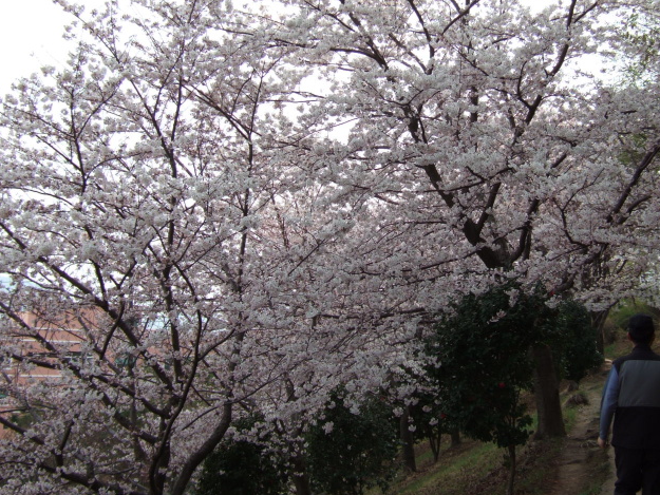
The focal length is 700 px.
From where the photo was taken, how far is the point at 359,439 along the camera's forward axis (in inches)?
498

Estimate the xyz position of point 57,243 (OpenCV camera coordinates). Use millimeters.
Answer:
(-2587, -49, 6986)

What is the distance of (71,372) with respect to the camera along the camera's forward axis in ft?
22.7

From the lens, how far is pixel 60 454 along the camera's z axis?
7512mm

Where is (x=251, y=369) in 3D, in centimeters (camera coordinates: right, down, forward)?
(-86, 137, 809)

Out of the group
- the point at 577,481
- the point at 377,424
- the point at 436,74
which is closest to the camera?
the point at 436,74

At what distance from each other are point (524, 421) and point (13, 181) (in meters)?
5.83

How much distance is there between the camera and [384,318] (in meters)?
8.73

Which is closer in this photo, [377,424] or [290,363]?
[290,363]

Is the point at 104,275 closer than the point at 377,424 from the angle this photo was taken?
Yes

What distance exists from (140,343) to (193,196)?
1.87 meters

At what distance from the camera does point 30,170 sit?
7452 mm

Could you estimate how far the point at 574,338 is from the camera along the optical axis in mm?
14916

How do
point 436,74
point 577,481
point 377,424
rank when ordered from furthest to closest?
point 377,424
point 577,481
point 436,74

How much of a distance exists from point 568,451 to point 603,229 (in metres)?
4.09

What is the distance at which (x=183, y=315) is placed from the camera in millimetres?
7180

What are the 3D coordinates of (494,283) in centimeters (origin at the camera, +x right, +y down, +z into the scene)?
(187, 41, 787)

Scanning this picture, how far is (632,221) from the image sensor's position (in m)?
8.20

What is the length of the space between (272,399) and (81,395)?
8.89ft

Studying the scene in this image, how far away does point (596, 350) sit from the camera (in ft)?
61.7

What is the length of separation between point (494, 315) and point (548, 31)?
3087 mm

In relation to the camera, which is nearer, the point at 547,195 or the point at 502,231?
the point at 547,195

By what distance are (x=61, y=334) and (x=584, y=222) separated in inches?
227
